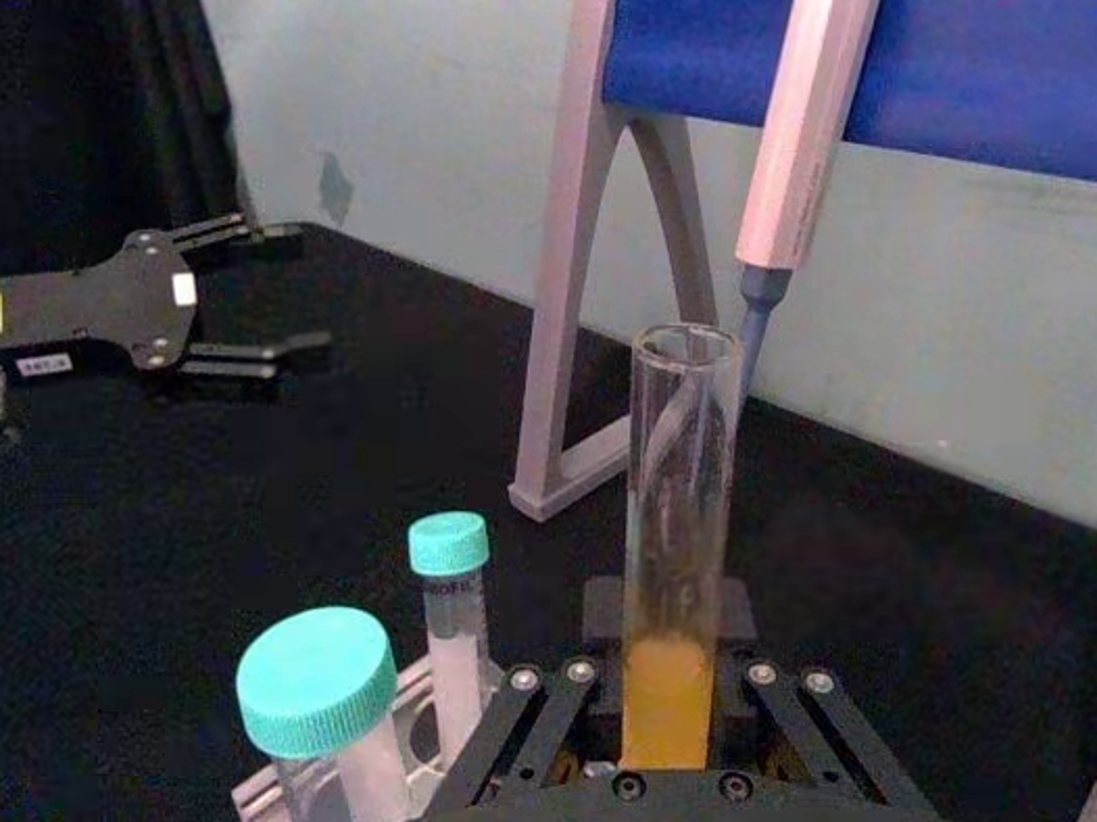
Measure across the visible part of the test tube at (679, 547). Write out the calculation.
True size ≈ 1.6 cm
Endpoints: (627, 545), (725, 549)
Size in the image = √((725 − 627)² + (549 − 545)²) = 98 px
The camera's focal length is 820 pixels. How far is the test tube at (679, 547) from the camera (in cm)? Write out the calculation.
Depth = focal length × true size / size in the image = 820 × 1.6 / 98 = 13.4 cm
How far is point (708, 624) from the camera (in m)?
0.135
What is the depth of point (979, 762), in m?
0.294
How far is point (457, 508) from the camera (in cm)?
43.3
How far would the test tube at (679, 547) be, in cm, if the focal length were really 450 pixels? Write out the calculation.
Depth = focal length × true size / size in the image = 450 × 1.6 / 98 = 7.3 cm
